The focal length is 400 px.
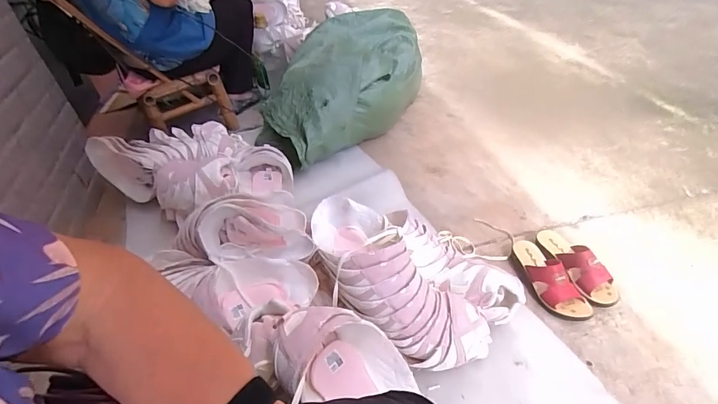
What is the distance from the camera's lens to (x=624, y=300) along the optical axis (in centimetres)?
89.8

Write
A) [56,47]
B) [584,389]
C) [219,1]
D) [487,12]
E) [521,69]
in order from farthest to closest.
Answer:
1. [487,12]
2. [521,69]
3. [219,1]
4. [56,47]
5. [584,389]

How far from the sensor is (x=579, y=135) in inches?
55.97

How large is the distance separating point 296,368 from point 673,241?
1.049m

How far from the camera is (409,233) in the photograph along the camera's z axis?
842mm

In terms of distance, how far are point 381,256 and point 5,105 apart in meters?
0.905

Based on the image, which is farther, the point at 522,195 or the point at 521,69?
the point at 521,69

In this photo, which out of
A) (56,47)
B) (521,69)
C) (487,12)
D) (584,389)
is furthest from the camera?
(487,12)

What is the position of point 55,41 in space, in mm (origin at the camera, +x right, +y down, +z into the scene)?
(-966, -511, 1283)

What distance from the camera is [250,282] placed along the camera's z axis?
2.530 ft

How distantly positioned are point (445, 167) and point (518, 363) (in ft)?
2.211

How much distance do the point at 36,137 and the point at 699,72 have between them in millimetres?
2486

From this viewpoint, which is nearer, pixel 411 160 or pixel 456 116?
pixel 411 160

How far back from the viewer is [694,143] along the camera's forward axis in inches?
54.25

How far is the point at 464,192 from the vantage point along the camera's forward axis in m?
1.226

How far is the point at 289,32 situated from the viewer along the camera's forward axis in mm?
1821

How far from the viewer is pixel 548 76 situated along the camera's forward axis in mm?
1817

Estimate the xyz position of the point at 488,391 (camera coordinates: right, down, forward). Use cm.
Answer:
(24.8, 36.1, 76.9)

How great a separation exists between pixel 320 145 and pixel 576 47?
1554mm

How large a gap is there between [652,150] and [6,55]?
187.0 cm

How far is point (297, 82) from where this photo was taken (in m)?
1.306

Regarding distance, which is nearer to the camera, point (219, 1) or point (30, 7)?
point (30, 7)

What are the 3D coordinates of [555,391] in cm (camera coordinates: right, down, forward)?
(37.4, 36.2, 76.9)
